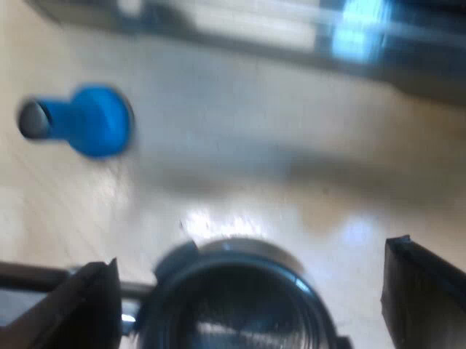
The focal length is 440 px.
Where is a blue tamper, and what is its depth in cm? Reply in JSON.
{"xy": [95, 121], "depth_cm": 29.0}
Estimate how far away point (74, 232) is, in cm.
33.7
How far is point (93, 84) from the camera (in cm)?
31.8
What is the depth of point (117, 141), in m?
0.302
